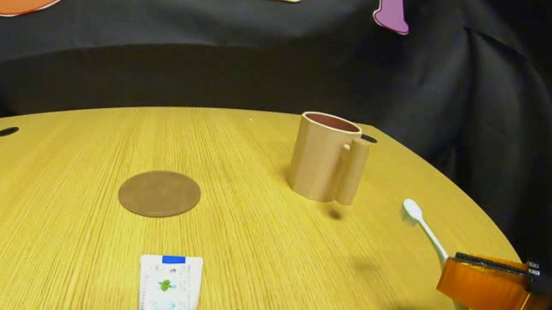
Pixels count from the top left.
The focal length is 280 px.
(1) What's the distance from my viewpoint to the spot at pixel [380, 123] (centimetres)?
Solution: ~80.0cm
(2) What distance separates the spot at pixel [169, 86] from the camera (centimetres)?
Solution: ~57.0cm
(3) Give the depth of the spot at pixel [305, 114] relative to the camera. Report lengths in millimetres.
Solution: ~329mm
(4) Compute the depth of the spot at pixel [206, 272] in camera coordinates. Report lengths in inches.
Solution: ~7.3in
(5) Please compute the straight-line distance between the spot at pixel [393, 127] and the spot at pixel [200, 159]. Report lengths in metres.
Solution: ~0.675m
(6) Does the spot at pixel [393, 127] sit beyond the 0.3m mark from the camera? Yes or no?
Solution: yes
